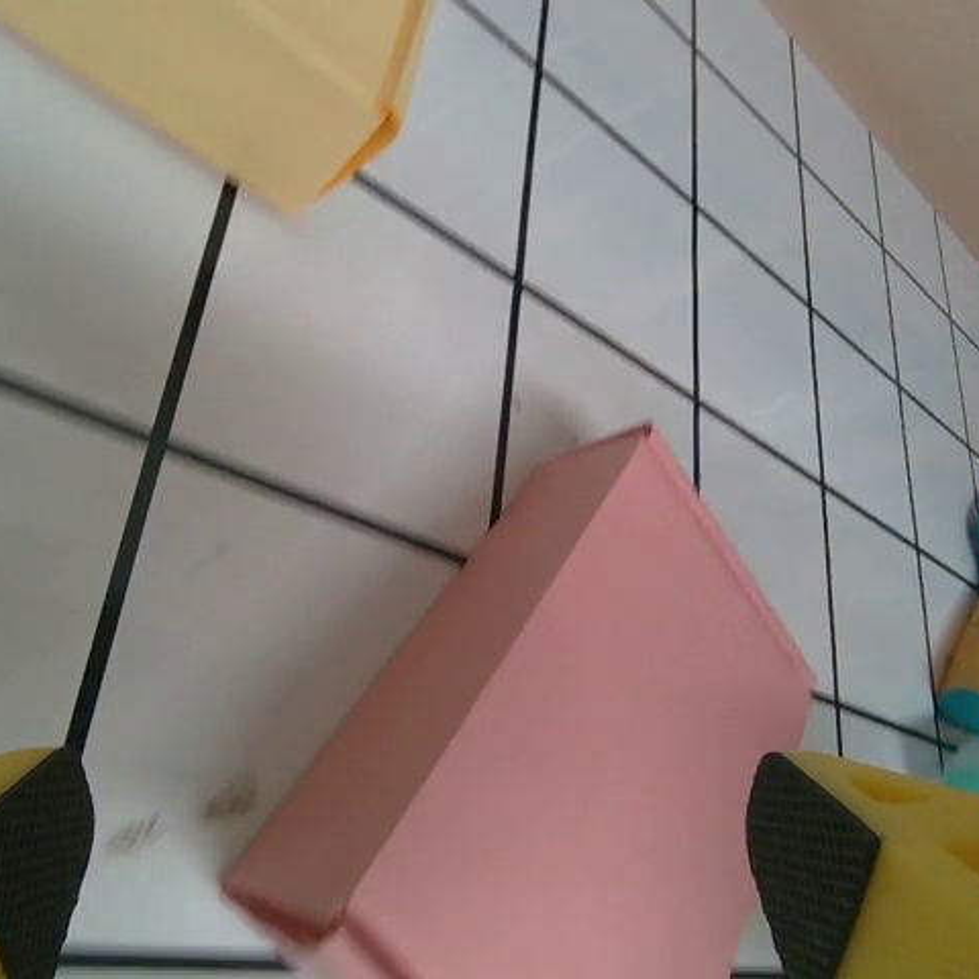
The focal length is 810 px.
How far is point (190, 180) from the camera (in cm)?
19.7
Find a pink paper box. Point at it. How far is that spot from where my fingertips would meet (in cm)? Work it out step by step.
Where the fingertips would meet: at (420, 787), depth ≈ 9.4 cm
Pink paper box: at (523, 806), depth ≈ 16.5 cm
Ahead = object depth - fingertip depth = 16.5 - 9.4 = 7.1 cm
Right of the fingertips ≈ 2.2 cm
Down from the fingertips ≈ 3.0 cm
Distance = √(ahead² + right² + down²) = √(7.1² + 2.2² + 3.0²) = 8.0 cm
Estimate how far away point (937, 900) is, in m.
0.062
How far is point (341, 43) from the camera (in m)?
0.178
